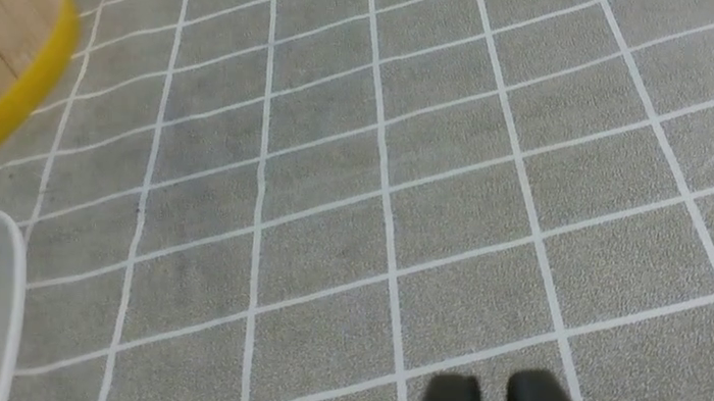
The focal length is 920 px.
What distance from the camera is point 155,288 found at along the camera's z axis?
0.334 metres

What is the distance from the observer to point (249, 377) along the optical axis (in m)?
0.290

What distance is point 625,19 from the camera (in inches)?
13.92

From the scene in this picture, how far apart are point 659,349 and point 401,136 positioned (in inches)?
5.43

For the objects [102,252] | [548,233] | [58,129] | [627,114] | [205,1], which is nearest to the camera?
[548,233]

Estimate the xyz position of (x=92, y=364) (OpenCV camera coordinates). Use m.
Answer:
(-0.087, 0.054, 0.317)

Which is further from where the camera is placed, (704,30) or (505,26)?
(505,26)

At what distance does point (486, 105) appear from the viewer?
0.344 metres

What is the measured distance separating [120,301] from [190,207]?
0.045m

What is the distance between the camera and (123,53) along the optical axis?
46.4 cm

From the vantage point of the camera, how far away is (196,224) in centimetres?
35.1

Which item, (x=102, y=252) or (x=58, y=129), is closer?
(x=102, y=252)

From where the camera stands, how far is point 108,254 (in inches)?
14.02

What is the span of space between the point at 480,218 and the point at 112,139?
0.184 meters

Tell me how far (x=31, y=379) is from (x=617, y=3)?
0.841 feet

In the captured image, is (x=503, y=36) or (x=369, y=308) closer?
(x=369, y=308)

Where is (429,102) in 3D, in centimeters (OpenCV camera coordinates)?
(2.8, -3.8, 35.7)

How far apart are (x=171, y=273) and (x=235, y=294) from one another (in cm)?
3.1

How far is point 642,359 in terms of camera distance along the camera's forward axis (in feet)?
0.804

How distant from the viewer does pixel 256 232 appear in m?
0.337

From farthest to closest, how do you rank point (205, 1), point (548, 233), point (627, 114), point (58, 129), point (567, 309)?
point (205, 1), point (58, 129), point (627, 114), point (548, 233), point (567, 309)

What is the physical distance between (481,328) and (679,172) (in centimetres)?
8.3

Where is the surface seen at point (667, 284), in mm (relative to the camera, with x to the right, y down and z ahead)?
(89, 24, 259)
